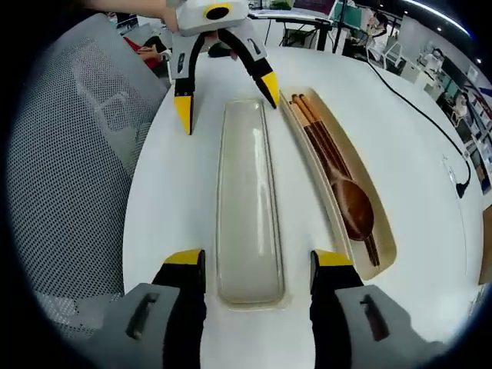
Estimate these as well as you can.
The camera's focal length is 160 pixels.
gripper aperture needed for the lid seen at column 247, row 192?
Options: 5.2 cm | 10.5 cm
5.2 cm

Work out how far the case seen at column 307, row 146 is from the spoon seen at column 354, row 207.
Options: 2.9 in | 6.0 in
2.9 in

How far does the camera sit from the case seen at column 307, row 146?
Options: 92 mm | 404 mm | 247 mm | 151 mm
151 mm

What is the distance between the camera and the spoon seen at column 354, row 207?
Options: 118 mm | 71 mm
118 mm

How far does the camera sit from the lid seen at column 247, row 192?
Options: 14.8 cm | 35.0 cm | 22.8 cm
14.8 cm

